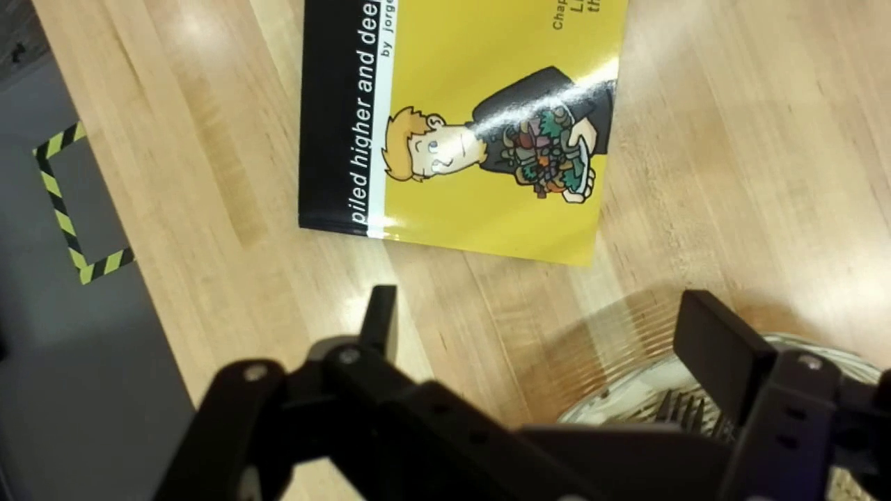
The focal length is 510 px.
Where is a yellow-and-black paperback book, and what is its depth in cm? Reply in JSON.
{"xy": [456, 103], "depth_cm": 30.0}
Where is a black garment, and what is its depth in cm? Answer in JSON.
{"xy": [546, 85], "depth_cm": 28.5}
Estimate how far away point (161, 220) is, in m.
0.39
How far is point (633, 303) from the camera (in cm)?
30.2
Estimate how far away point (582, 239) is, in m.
0.29
